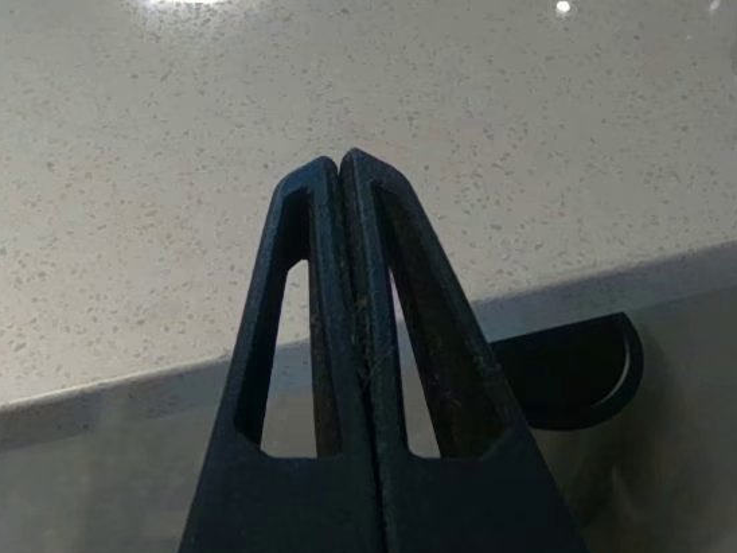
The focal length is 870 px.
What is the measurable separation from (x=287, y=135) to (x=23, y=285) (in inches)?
5.90

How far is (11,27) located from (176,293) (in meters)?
0.246

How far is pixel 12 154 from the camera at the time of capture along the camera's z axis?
0.430 meters

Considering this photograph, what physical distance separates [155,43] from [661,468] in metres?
0.758

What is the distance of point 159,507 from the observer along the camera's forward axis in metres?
1.133

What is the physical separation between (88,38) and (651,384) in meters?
0.710

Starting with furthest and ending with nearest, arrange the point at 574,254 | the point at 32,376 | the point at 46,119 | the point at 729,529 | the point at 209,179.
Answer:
the point at 729,529
the point at 46,119
the point at 209,179
the point at 574,254
the point at 32,376

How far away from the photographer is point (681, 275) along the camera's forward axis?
38.8 centimetres

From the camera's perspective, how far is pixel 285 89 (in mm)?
453

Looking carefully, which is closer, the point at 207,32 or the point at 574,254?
the point at 574,254

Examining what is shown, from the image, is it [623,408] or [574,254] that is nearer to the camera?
[574,254]

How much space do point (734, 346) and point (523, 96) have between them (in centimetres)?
45.3

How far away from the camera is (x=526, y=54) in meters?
0.460

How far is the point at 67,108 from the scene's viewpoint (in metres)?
0.449

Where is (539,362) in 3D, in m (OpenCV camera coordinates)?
(0.177, 0.091, 0.943)

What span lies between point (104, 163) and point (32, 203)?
0.041 metres

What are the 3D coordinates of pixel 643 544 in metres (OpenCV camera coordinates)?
(0.325, 0.322, 1.090)

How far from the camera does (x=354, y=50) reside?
469 millimetres

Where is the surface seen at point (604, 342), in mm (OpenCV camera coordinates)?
(244, 69, 942)

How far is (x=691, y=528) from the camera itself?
0.963 metres

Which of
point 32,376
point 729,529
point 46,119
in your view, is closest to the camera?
point 32,376

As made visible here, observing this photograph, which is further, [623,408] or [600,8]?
[623,408]

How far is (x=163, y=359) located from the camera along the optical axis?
35.2 cm
